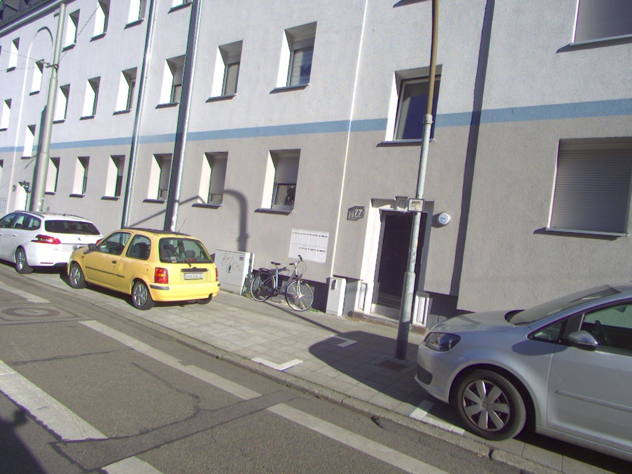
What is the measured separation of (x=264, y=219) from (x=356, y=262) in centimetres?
282

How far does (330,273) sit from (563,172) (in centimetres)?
482

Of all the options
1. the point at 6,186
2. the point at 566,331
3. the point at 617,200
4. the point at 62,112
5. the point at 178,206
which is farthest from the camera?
the point at 6,186

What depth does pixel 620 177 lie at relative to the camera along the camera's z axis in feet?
21.0

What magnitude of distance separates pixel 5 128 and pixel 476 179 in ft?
80.3

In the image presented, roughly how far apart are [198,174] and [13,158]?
1431 cm

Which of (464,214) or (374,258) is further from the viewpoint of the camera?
(374,258)

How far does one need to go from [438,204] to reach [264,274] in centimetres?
425

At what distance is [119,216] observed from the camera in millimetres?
13778

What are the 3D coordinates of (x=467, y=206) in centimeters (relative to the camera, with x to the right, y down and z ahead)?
(285, -54, 736)

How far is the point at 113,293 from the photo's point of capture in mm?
8259

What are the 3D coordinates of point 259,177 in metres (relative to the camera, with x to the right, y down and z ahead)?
(-1.47, -1.48, 10.22)

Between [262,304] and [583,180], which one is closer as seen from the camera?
[583,180]

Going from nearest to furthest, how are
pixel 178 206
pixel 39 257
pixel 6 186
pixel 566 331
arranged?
pixel 566 331 → pixel 39 257 → pixel 178 206 → pixel 6 186

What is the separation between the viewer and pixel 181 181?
11.8 metres

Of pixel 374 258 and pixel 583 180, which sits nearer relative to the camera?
pixel 583 180

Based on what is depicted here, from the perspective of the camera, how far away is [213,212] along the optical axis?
36.4 ft

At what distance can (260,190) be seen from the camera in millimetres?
10172

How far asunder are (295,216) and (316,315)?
2.43 m

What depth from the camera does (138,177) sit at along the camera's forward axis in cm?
1327

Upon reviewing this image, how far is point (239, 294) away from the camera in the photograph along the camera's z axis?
9.73 meters

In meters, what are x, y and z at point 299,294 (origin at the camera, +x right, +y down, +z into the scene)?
(-0.38, 1.25, 8.75)

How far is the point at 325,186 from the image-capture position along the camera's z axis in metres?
9.07
